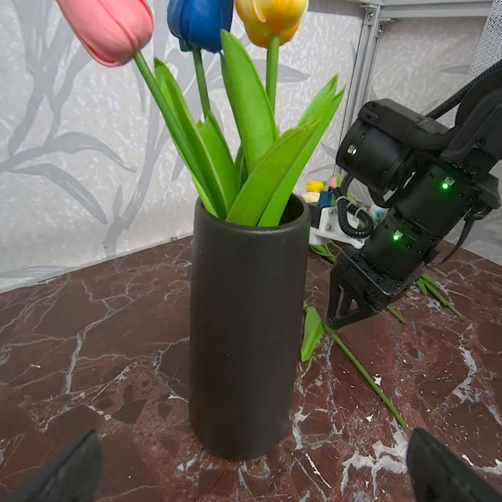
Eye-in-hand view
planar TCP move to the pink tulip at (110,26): Left 2.4in, up 4.6in.
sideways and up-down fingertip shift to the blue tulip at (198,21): Left 1.0in, up 4.9in.
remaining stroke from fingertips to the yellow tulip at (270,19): 4.6in.
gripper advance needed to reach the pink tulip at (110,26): 4.1in.
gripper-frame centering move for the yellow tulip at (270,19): Right 0.4in, up 4.8in.
